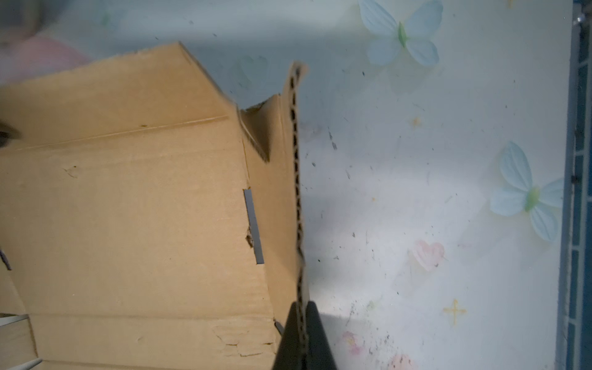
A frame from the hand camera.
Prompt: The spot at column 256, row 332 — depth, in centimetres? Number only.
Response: 22.5

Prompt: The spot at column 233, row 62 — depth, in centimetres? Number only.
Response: 26.0

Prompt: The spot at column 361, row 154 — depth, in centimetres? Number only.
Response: 25.3

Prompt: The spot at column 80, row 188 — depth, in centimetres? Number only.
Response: 20.6

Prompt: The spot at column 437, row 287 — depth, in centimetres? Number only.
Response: 24.3

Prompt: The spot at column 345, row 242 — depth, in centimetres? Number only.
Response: 24.5

